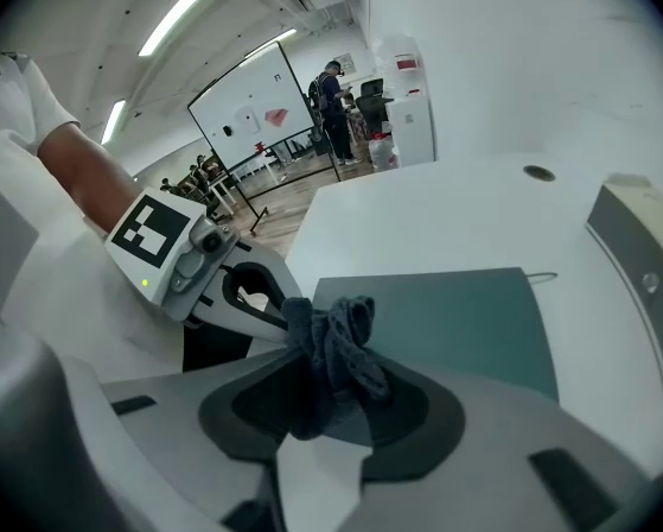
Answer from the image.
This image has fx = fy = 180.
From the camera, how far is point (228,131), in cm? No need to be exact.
Somewhere near 147 centimetres.

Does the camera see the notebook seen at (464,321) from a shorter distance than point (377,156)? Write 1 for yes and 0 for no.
1

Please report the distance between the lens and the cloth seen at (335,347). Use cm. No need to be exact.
Roughly 9 centimetres.

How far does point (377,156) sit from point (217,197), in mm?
Best guess: 3197 millimetres.

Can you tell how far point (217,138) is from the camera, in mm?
1522 millimetres.

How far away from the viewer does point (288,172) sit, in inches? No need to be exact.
The camera is 134 inches from point (288,172).

